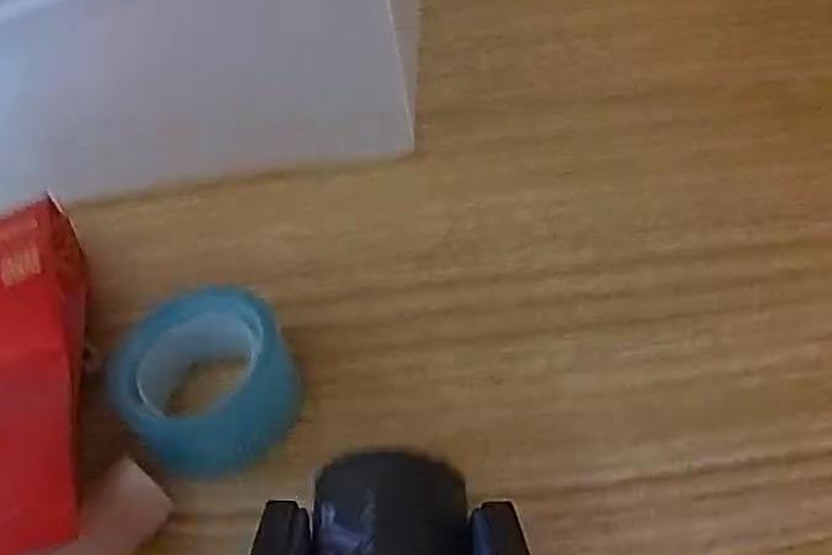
Prompt: First claim: the black cap near (391,515) is nearer the camera than the blue tape roll near (206,326). Second claim: the blue tape roll near (206,326) is nearer the camera than the black cap near (391,515). Which is true, the second claim or the first claim?
Response: the first claim

Prompt: If a gripper meant to grasp the rightmost of the blue tape roll near (206,326) or the black cap near (391,515) in the image slipped onto the other one, which did it end up grasping?
Response: the blue tape roll

Prompt: If the black cap near (391,515) were picked up and set down right beside the blue tape roll near (206,326), would it have moved mostly away from the camera or toward the camera?
Response: away from the camera

Prompt: Which side of the black cap near (391,515), right or left as the camera sees it, would you poke so that it slides closer to the blue tape roll near (206,326)?
Response: right

